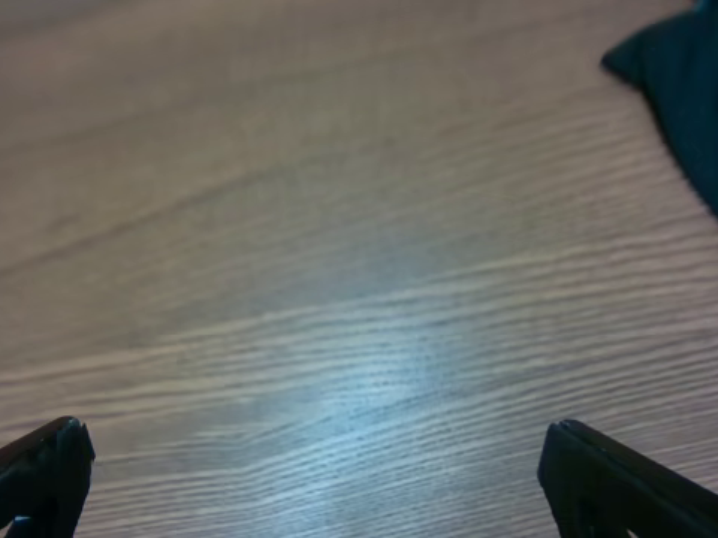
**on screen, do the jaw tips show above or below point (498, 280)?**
below

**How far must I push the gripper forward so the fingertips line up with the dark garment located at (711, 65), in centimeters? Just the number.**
29.0

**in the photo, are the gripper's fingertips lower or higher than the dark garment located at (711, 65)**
lower

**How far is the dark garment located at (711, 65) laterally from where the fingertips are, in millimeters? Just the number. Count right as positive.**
271

